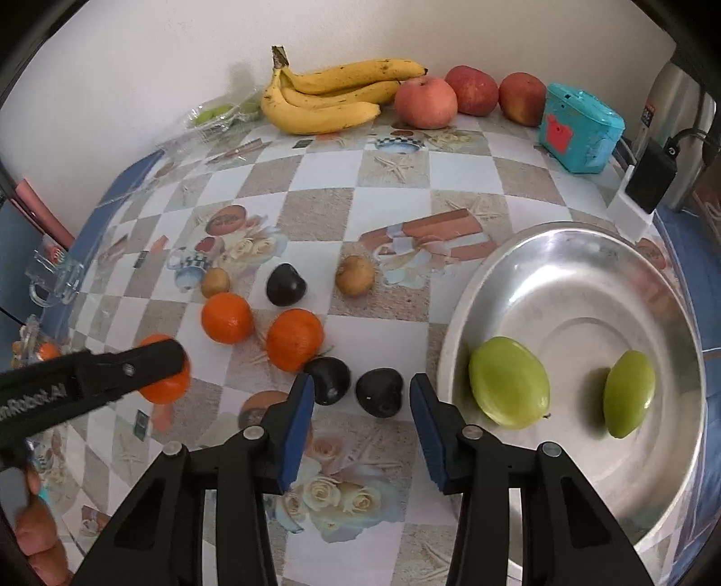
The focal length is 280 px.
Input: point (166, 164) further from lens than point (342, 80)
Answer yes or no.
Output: yes
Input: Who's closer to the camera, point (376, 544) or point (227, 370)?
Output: point (376, 544)
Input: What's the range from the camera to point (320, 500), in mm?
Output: roughly 131 mm
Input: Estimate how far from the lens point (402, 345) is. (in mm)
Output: roughly 165 mm
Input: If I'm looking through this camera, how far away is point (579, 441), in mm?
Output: roughly 116 mm
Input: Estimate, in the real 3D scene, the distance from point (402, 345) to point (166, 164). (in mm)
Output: roughly 525 mm
